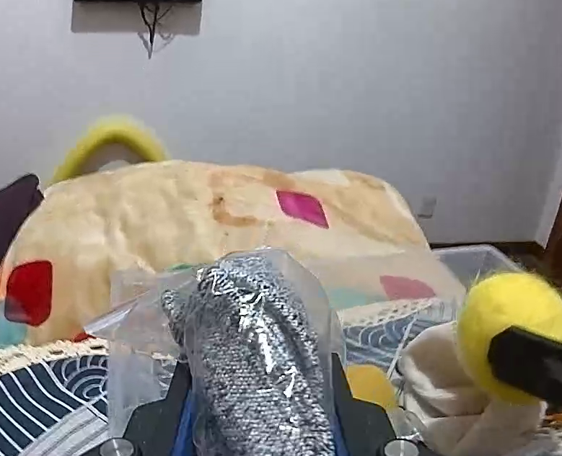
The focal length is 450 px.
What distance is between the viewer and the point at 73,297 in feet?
1.67

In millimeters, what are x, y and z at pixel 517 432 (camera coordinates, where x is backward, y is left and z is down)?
(-148, -98, 81)

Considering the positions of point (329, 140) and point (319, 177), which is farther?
point (329, 140)

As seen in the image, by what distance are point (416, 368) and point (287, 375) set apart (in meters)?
0.13

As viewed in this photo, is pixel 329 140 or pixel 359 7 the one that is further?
pixel 329 140

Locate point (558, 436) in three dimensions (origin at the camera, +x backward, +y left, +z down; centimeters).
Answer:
(-13.8, -11.3, 8.1)

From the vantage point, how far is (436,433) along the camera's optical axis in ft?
0.59

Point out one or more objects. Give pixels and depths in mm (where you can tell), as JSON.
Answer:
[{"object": "clear plastic bag", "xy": [254, 367]}, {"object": "cream blanket", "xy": [203, 216], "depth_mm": 660}, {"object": "ball", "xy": [523, 318], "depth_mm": 123}]

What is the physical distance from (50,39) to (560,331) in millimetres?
1467

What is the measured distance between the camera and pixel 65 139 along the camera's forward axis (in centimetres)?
132.2

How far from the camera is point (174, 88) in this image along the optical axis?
136.9 centimetres

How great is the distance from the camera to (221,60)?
54.24 inches

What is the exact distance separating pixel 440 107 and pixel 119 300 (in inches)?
68.43

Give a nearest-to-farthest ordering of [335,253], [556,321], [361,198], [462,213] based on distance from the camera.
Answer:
[556,321]
[335,253]
[361,198]
[462,213]

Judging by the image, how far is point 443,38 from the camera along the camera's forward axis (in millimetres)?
1563

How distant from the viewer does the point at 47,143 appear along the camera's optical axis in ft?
4.29

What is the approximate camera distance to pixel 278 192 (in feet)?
2.55

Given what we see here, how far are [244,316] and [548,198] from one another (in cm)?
252.2
